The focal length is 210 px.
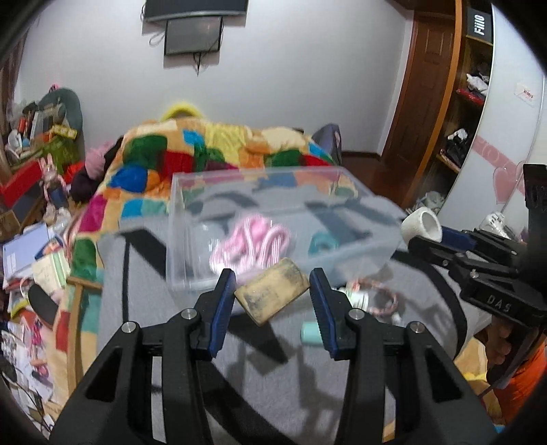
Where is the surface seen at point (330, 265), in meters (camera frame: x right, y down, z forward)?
(0.052, 0.040, 0.185)

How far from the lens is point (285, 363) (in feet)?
0.53

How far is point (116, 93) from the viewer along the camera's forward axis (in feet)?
3.31

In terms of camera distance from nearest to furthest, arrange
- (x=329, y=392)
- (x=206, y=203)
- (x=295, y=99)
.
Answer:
(x=329, y=392), (x=206, y=203), (x=295, y=99)

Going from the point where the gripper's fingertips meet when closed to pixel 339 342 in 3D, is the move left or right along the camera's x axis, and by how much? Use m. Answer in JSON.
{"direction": "right", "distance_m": 0.024}

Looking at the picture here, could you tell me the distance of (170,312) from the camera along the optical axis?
0.18 metres

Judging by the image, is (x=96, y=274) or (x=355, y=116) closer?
(x=96, y=274)

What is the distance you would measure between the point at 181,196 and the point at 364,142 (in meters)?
2.42

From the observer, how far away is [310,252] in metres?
0.27

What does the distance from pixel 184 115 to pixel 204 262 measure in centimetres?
153.6

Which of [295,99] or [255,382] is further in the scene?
[295,99]

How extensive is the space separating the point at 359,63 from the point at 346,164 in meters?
1.10

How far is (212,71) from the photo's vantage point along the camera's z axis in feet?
4.02

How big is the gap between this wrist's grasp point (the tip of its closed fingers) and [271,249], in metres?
0.11

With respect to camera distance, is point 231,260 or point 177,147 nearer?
point 231,260

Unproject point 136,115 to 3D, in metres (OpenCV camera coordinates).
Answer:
(-1.047, -0.809, 1.204)

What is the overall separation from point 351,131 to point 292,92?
0.83 m

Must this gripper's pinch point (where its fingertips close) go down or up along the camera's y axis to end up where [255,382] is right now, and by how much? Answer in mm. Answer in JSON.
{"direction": "down", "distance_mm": 106}

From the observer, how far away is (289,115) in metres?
1.69

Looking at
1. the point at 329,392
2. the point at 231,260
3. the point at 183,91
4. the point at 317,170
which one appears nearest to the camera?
the point at 329,392

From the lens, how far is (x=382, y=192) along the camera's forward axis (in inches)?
69.64

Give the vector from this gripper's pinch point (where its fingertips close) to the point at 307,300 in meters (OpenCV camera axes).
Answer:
(0.037, 0.051, 0.086)

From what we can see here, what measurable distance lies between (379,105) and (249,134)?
1902 millimetres

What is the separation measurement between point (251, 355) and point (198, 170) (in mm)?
654

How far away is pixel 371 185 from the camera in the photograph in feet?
6.02

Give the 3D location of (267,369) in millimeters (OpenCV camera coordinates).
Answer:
(-5, 133, 154)

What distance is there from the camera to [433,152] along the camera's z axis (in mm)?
1065
